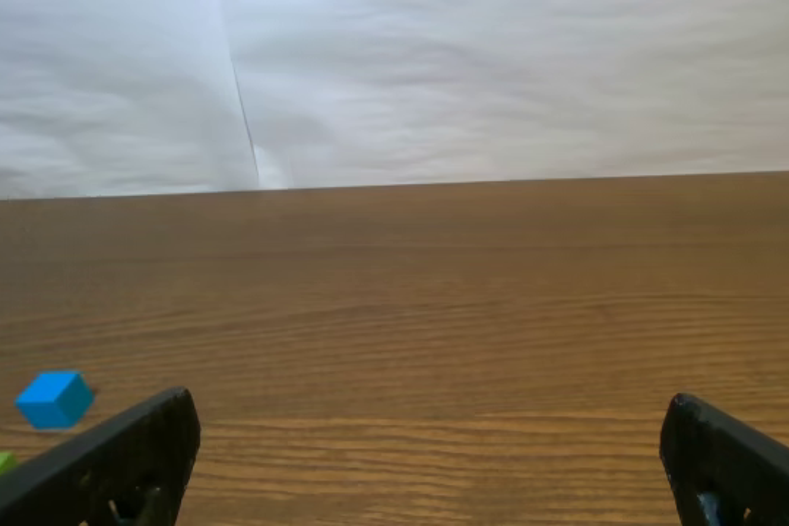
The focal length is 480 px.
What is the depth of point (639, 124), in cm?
58.8
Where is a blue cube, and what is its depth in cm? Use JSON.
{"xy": [56, 398], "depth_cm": 30.7}
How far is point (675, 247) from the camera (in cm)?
47.1
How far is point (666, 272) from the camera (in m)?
0.435
